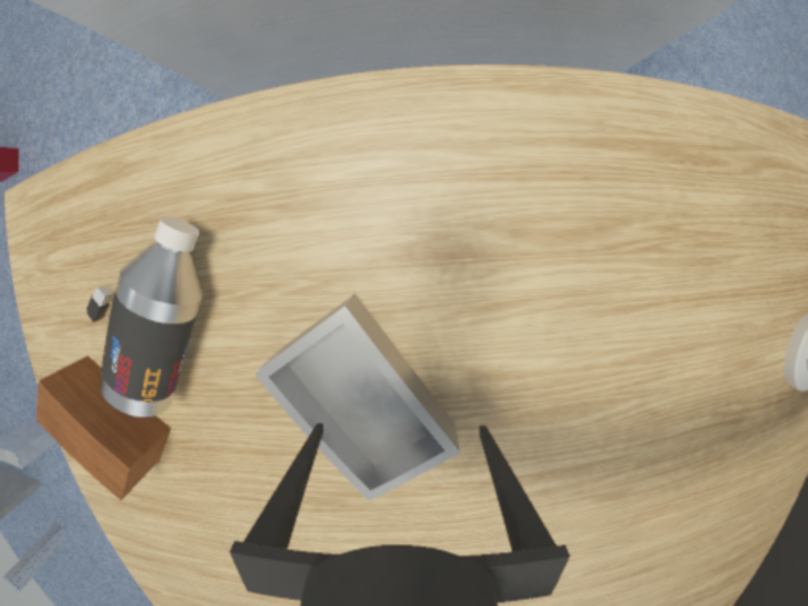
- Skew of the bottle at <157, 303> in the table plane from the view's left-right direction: 62 deg
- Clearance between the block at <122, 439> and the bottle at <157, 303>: 41 mm
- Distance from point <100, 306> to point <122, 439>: 117 mm
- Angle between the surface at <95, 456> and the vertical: 90 deg
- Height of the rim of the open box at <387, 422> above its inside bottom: 34 mm
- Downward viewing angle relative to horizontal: 78 deg
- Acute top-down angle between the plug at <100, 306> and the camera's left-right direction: 48 deg
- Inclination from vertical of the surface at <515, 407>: 90 deg
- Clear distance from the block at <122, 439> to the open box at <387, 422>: 144 mm
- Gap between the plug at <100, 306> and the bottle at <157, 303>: 39 mm
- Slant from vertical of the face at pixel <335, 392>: 90 deg
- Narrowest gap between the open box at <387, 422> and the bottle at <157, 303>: 61 mm
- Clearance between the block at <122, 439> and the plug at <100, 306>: 50 mm
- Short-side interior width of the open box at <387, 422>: 65 mm
